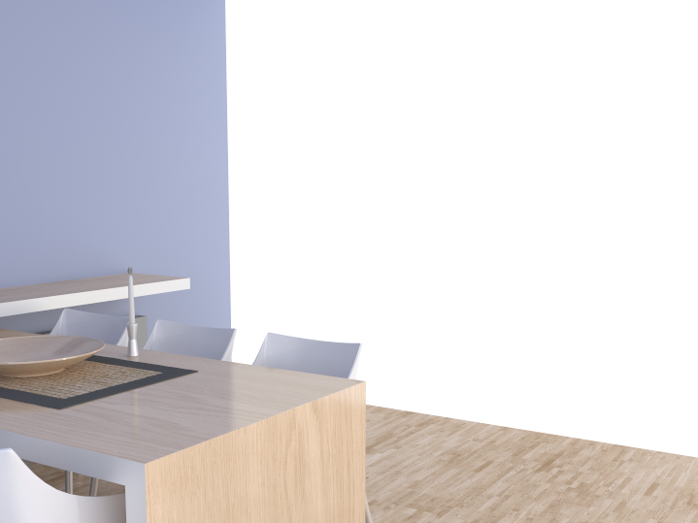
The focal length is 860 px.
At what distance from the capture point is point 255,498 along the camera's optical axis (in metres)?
2.40

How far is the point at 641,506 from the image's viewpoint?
362 cm

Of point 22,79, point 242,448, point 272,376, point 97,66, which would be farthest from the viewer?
point 97,66

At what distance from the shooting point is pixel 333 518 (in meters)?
2.75

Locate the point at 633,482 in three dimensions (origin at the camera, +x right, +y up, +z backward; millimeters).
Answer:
(1324, -1030, -3923)

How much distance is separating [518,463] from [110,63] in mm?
3107

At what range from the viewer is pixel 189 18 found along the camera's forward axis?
5425 millimetres

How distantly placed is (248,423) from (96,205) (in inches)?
112

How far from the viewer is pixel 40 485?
1.98 meters

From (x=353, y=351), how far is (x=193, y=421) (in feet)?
3.01

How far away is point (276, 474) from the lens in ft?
8.12

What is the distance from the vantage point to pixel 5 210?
14.4ft

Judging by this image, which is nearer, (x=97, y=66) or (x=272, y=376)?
(x=272, y=376)

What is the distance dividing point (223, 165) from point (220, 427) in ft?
11.9

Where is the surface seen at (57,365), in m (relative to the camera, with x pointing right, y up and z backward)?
(-0.97, -0.35, -2.88)

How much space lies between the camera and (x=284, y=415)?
98.3 inches

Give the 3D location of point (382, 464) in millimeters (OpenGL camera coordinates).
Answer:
(168, -1001, -4199)

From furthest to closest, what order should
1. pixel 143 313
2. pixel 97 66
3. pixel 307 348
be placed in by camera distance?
pixel 143 313 → pixel 97 66 → pixel 307 348

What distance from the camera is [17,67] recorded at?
14.5 feet

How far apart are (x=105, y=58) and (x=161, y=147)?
0.63 meters

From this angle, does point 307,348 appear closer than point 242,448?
No

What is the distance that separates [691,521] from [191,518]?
2259 millimetres

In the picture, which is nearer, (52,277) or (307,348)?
(307,348)
